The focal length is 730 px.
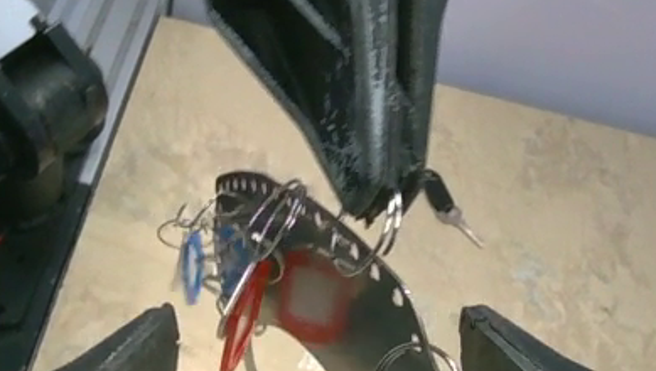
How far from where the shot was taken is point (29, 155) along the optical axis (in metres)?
0.429

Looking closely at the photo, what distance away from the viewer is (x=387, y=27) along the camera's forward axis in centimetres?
15.4

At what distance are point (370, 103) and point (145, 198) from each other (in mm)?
446

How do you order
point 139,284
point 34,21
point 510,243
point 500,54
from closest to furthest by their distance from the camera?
point 34,21 < point 139,284 < point 510,243 < point 500,54

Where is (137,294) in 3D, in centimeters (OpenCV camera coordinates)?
(-13.4, 7.6, 51.8)

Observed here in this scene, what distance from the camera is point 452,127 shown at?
718mm

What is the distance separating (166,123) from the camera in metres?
0.627

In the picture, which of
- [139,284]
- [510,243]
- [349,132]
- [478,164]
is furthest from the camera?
[478,164]

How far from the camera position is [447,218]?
2.085ft

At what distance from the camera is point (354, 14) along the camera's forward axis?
0.504 ft

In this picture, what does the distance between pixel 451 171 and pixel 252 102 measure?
0.637 feet

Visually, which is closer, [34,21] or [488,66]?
[34,21]

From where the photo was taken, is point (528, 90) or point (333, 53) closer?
point (333, 53)

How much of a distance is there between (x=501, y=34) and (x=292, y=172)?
281 millimetres

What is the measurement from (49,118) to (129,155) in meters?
0.165

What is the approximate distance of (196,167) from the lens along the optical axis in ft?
1.981

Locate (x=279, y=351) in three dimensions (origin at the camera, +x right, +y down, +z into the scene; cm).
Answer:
(-3.4, 11.6, 51.7)

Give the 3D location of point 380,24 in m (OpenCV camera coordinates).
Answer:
(0.011, -0.034, 0.154)

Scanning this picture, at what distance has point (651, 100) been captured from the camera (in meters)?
0.799

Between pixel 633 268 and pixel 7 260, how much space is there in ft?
1.705

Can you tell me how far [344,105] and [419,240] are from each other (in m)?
0.466

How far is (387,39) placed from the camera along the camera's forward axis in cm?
15.4

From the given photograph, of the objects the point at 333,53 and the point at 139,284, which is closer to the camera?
the point at 333,53
